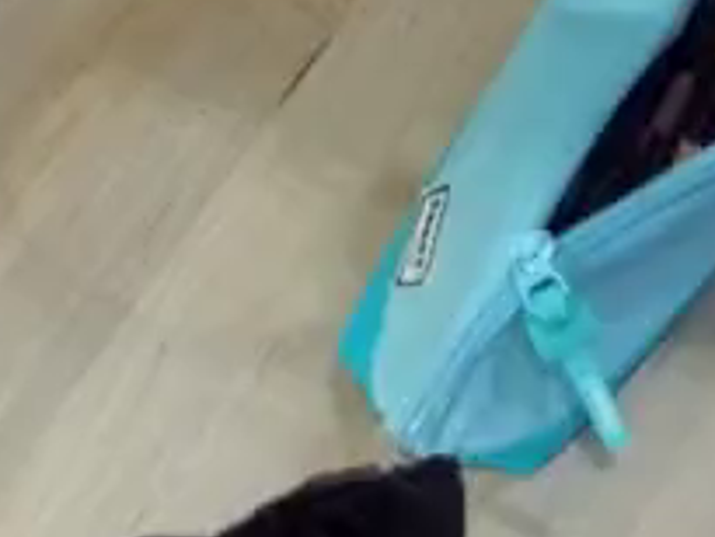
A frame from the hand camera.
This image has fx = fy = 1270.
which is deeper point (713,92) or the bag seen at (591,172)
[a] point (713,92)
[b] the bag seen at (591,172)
a
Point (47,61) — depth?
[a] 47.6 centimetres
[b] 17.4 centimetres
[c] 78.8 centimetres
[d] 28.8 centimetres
a
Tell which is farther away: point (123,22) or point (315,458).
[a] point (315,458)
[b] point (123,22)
b
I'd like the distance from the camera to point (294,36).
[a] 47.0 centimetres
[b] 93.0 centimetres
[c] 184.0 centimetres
a
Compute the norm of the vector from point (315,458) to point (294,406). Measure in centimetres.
1.9 centimetres
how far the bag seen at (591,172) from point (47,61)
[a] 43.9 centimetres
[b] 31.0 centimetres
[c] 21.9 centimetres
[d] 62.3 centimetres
c
